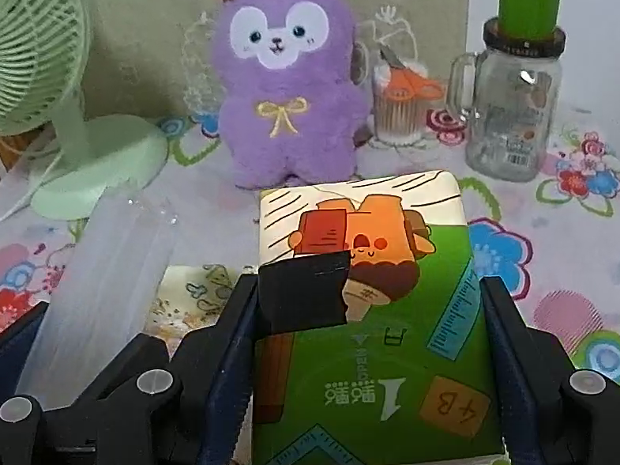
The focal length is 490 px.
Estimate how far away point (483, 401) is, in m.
0.088
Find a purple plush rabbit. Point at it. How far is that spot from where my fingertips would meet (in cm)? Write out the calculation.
Where the fingertips would meet: at (375, 298), depth ≈ 12.9 cm
Purple plush rabbit: at (293, 110), depth ≈ 41.9 cm
Forward = object depth − fingertip depth = 41.9 − 12.9 = 29.0 cm
Right of the fingertips ≈ -6.9 cm
Down from the fingertips ≈ -8.4 cm
Total distance = √(forward² + right² + down²) = √(29.0² + (-6.9)² + (-8.4)²) = 31.0 cm
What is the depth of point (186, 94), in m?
0.554
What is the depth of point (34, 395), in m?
0.102
